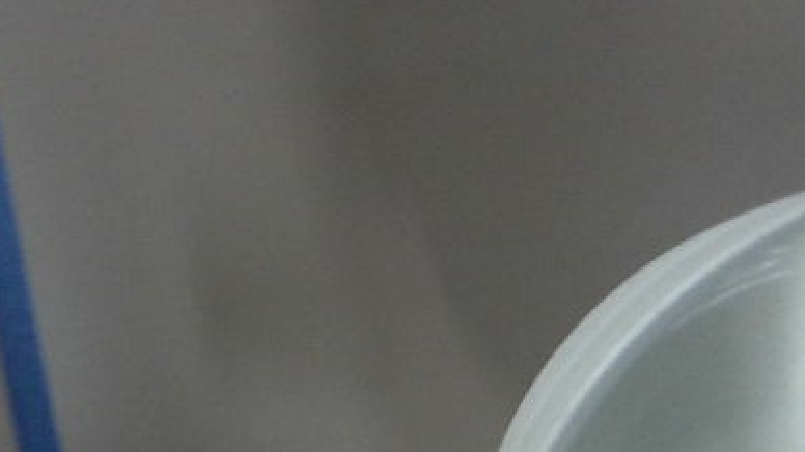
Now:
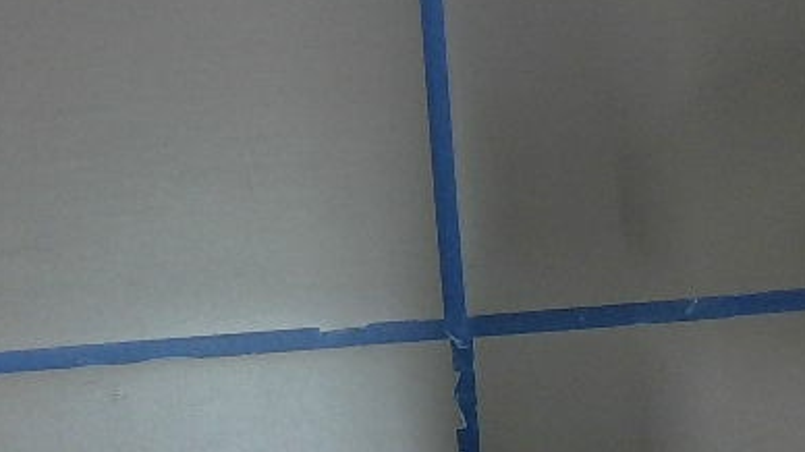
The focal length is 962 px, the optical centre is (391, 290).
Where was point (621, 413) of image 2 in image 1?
out of view
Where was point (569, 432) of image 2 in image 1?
out of view
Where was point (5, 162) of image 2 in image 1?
out of view
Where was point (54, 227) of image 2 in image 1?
out of view
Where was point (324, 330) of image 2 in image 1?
out of view
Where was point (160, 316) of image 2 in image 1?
out of view
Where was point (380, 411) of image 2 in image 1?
out of view
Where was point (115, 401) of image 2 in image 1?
out of view
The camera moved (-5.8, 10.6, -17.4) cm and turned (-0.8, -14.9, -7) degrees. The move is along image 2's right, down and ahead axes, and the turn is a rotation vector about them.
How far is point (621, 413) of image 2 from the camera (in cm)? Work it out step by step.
Match in image 1: out of view, so can't triangulate
Depth ≈ 43.8 cm
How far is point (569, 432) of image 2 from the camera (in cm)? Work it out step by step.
Match in image 1: out of view, so can't triangulate
Depth ≈ 43.9 cm
